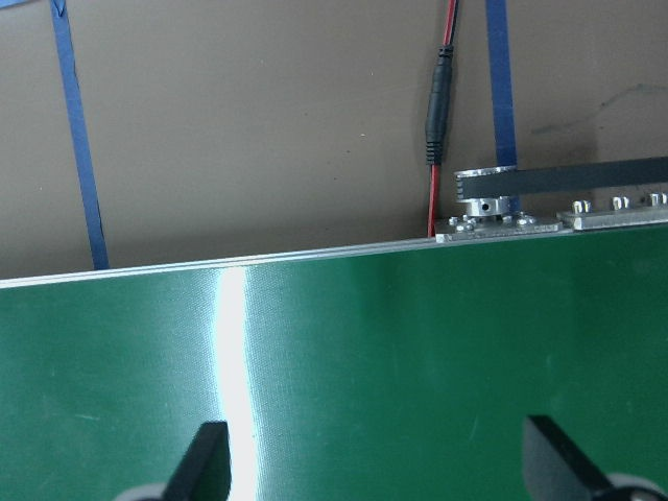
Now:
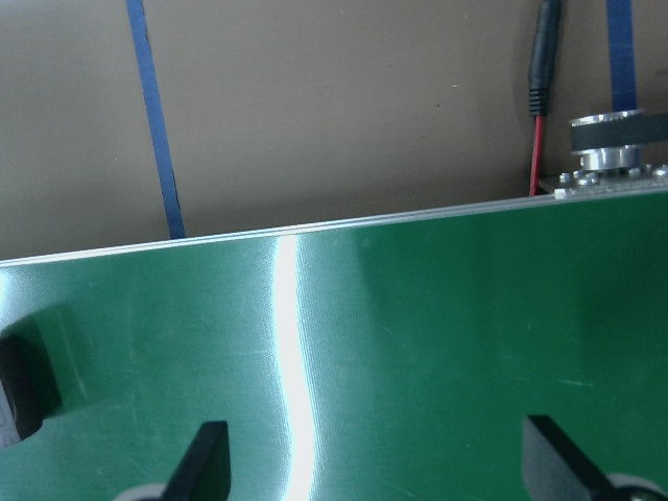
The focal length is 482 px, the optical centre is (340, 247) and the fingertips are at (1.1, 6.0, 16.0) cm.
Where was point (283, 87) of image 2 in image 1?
[206, 127]
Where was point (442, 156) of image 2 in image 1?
[352, 196]
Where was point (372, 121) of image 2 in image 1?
[289, 163]
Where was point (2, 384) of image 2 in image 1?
out of view
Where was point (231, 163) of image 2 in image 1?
[155, 195]
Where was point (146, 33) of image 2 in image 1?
[74, 70]
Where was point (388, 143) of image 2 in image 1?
[304, 183]
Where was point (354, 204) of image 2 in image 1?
[274, 237]
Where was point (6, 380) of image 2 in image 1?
out of view
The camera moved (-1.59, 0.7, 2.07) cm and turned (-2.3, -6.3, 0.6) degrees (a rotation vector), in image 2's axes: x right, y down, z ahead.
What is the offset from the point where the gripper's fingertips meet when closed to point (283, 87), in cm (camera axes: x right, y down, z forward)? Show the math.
In image 1: (206, 127)
Lens distortion: small
Without the rotation = (206, 127) rotated by (2.3, 6.3, -0.6) degrees = (259, 111)
Shift in x = 259 - 283 = -24 px
Pixels from centre = 259 - 340 = -81 px
Depth = (focal length * move right - pixels from centre * move ahead) / shift = (482 * (-1.59) - (-81) * 2.07) / (-24) = (-766.38 - (-167.67)) / (-24) = -598.71 / (-24) = 24.9 cm
Right of the camera = (x - centre x) * depth / focal length = (283 - 340) * 24.9 / 482 = -2.9 cm
Down from the camera = (y - centre y) * depth / focal length = (87 - 247) * 24.9 / 482 = -8.3 cm
Offset = (right, down, depth) - fingertips = (-2.9, -8.3, 24.9) - (1.1, 6.0, 16.0) = (-4.0, -14.3, 8.9) cm
Would closing now pinch that exact spot? no
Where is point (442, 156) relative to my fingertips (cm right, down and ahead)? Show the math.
In image 1: (352, 196)
Lens distortion: small
Without the rotation = (352, 196) rotated by (2.3, 6.3, -0.6) degrees = (405, 175)
Shift in x = 405 - 442 = -37 px
Pixels from centre = 405 - 340 = 65 px
Depth = (focal length * move right - pixels from centre * move ahead) / shift = (482 * (-1.59) - 65 * 2.07) / (-37) = (-766.38 - 134.55) / (-37) = -900.93 / (-37) = 24.3 cm
Right of the camera = (x - centre x) * depth / focal length = (442 - 340) * 24.3 / 482 = 5.1 cm
Down from the camera = (y - centre y) * depth / focal length = (156 - 247) * 24.3 / 482 = -4.6 cm
Offset = (right, down, depth) - fingertips = (5.1, -4.6, 24.3) - (1.1, 6.0, 16.0) = (4.0, -10.6, 8.3) cm
Would closing now pinch that exact spot? no
